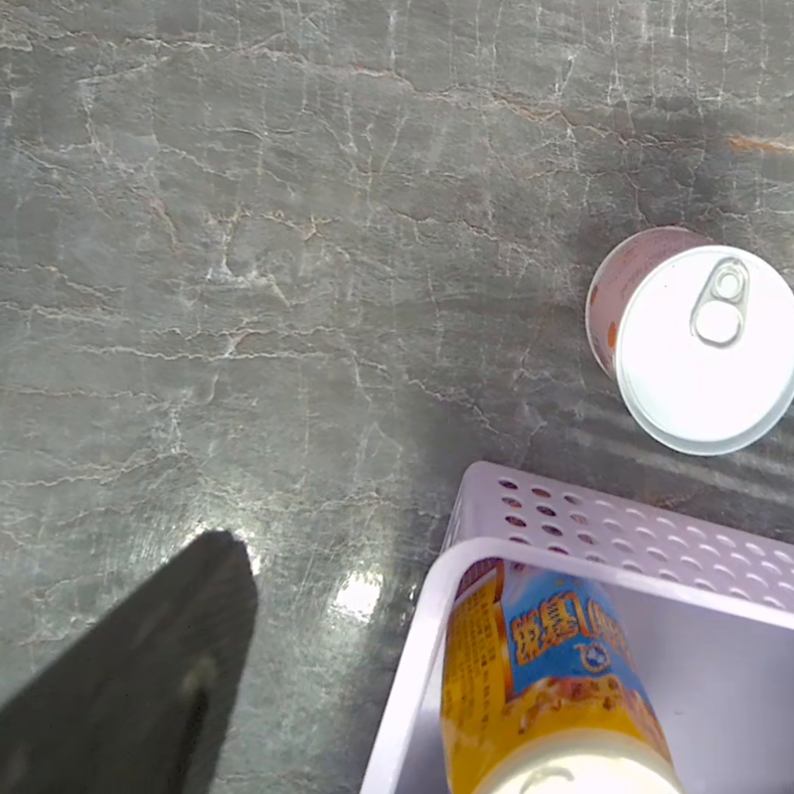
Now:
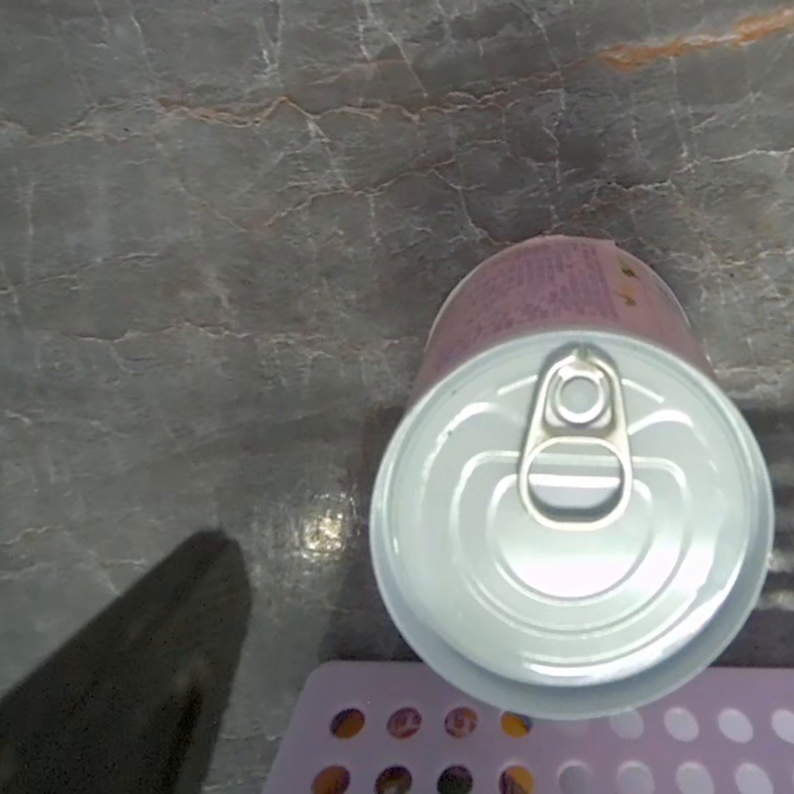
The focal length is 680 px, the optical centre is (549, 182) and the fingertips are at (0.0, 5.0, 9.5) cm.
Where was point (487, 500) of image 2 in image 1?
[672, 325]
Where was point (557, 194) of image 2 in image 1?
[686, 206]
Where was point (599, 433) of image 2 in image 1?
[734, 304]
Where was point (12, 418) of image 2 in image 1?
[339, 252]
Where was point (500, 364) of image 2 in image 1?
[693, 258]
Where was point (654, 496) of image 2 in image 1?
[751, 343]
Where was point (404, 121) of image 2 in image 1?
[618, 142]
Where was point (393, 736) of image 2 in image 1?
[537, 495]
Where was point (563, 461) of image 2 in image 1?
[713, 315]
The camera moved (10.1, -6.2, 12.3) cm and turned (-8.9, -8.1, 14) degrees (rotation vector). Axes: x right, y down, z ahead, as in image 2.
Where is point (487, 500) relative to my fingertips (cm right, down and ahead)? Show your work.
Same point in image 1: (672, 325)
Lens distortion: small
With the camera's turn undone = (672, 325) rotated by (8.9, 8.1, -14) degrees = (790, 175)
Disparity in y = 175 - 500 = -325 px
Pixels from centre = 175 - 182 = -7 px
Depth = (focal length * move down - pixels from centre * move ahead) / disparity = (680 * (-6.2) - (-7) * 12.3) / (-325) = (-4216 - (-86.1)) / (-325) = -4129.9 / (-325) = 12.7 cm
Right of the camera ~ -1.2 cm
Down from the camera ~ 5.6 cm
From the fingertips = (right, down, depth) - fingertips = (-1.2, 5.6, 12.7) - (0.0, 5.0, 9.5) = (-1.2, 0.6, 3.2) cm
Would closing now pinch that exact spot? no
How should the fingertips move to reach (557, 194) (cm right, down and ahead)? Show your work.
Same point in image 1: (686, 206)
Lens distortion: small
With the camera's turn undone = (686, 206) rotated by (8.9, 8.1, -14) degrees = (780, 52)
Disparity in x = 780 - 557 = 223 px
Pixels from centre = 780 - 549 = 231 px
Depth = (focal length * move right - pixels from centre * move ahead) / disparity = (680 * 10.1 - 231 * 12.3) / 223 = (6868 - 2841.3) / 223 = 4026.7 / 223 = 18.1 cm
Right of the camera = (x - centre x) * depth / focal length = (557 - 549) * 18.1 / 680 = 0.2 cm
Down from the camera = (y - centre y) * depth / focal length = (194 - 182) * 18.1 / 680 = 0.3 cm
From the fingertips = (right, down, depth) - fingertips = (0.2, 0.3, 18.1) - (0.0, 5.0, 9.5) = (0.2, -4.7, 8.6) cm
Would closing now pinch that exact spot? no
